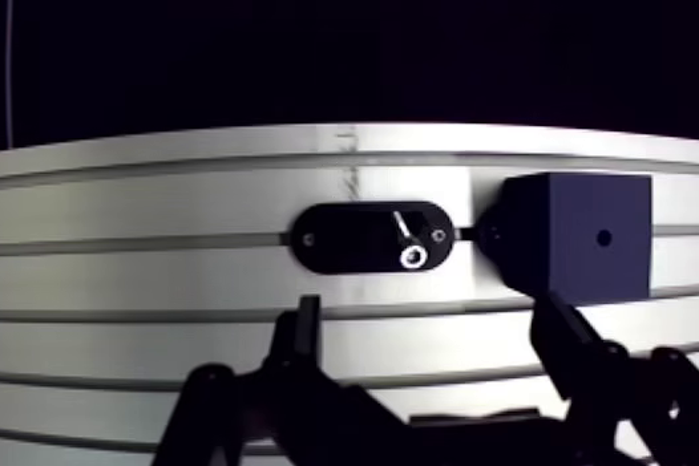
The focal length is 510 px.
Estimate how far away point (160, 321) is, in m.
0.33
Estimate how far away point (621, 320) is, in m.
0.34
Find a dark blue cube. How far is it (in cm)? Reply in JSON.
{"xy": [581, 235], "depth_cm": 26.6}
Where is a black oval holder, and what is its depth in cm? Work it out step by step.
Location: (371, 236)
Endpoints: (369, 202), (371, 273)
Size in pixels = sqrt((371 - 369)**2 + (273 - 202)**2) = 71 px
Actual size ~ 4.4 cm
Distance from the camera = focal length * actual size / size in pixels = 510 * 4.4 / 71 = 31.6 cm
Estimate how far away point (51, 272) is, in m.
0.32
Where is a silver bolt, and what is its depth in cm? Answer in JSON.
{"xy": [413, 248], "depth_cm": 31.9}
